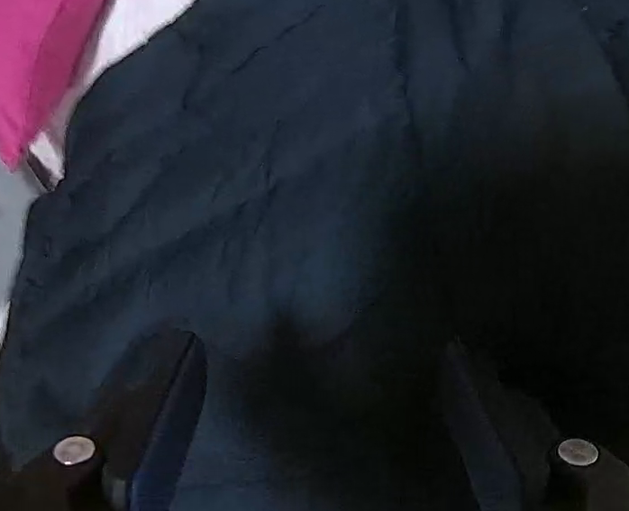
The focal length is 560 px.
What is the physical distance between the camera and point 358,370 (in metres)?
0.158

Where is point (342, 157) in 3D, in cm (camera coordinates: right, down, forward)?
(0.9, -3.2, 18.1)

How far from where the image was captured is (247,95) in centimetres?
23.4

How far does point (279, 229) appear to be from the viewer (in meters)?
0.192

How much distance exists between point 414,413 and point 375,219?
0.057 meters

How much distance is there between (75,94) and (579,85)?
0.639m

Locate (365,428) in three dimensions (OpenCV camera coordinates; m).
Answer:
(0.014, 0.050, 0.154)

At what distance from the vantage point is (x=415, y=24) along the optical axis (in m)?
0.172

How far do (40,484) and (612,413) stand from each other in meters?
0.114

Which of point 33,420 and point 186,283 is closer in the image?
point 186,283

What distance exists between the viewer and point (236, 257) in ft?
0.664

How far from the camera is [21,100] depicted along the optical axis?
52.9 centimetres

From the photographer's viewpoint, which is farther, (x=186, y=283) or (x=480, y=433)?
(x=186, y=283)

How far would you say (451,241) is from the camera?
0.470ft

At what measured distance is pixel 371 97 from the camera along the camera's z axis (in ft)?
0.586

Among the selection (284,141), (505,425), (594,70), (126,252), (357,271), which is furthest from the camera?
(126,252)

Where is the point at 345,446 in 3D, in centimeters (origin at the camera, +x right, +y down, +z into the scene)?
(0.9, 5.6, 15.7)

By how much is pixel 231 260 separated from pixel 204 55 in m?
0.134

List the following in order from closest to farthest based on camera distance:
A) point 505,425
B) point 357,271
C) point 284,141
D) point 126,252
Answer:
point 505,425 < point 357,271 < point 284,141 < point 126,252

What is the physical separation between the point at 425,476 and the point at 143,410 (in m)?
0.086

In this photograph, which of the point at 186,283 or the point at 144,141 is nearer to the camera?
the point at 186,283

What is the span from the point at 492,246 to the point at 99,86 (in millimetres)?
306

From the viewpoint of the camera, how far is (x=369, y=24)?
192 mm
